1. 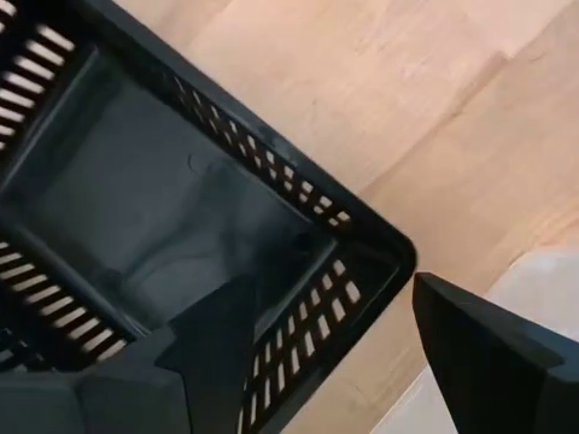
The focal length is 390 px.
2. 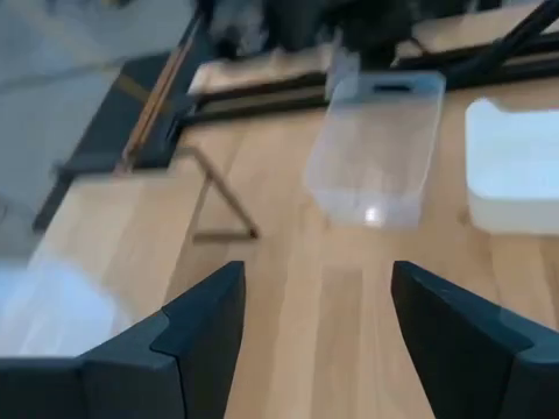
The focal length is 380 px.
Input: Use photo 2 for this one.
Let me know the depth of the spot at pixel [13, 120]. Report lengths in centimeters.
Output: 275.8
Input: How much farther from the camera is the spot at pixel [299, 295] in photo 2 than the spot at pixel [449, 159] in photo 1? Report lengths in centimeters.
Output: 30.9
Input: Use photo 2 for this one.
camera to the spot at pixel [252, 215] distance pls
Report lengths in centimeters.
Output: 55.7
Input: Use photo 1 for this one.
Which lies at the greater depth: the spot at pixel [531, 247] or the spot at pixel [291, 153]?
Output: spot at pixel [531, 247]
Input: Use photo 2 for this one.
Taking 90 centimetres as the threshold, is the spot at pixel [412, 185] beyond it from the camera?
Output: No.
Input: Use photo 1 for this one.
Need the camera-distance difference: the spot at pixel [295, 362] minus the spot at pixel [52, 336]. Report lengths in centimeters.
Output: -2.2
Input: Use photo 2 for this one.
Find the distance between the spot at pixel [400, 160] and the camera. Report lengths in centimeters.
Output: 52.4
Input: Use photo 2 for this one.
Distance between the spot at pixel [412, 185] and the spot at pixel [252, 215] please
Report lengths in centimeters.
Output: 22.9
